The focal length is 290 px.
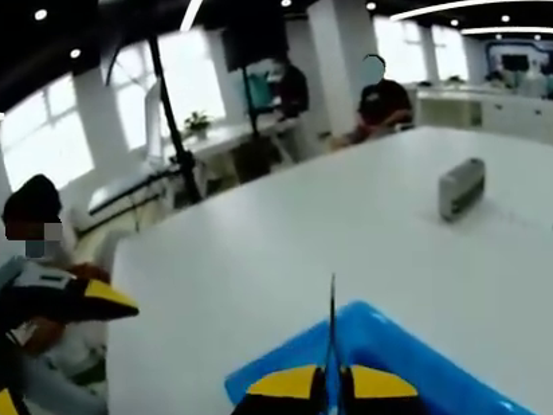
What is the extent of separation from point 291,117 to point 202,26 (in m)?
2.63

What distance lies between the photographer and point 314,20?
348.6 cm

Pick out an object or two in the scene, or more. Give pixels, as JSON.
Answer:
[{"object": "tweezers", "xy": [332, 316]}]

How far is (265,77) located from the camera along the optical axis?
1.77m

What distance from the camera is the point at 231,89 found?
391.1 cm

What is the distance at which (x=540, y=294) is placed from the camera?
184 millimetres

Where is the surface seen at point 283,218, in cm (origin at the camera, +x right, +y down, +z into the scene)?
(1.3, 1.9, 51.2)

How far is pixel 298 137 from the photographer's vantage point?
2338mm

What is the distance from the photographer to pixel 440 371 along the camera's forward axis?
0.427ft

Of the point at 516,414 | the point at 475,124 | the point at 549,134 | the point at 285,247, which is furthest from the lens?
the point at 475,124

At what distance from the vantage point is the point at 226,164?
281.5 cm

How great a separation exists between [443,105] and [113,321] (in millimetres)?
3346

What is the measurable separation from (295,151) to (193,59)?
2460 millimetres

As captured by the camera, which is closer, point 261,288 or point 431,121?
point 261,288

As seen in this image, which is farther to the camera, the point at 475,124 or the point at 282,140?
the point at 475,124

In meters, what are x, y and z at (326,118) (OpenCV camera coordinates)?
(0.770, -1.438, 4.384)

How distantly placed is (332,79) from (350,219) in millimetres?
3783

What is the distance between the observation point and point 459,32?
447.1 cm
